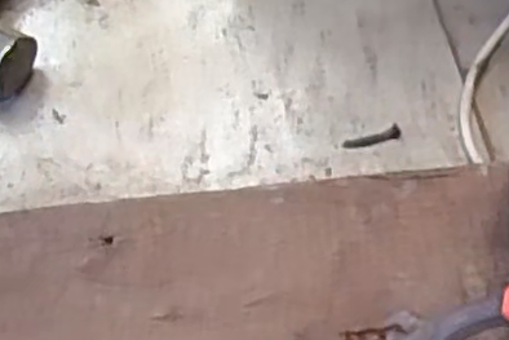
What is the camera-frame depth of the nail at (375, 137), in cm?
52.3
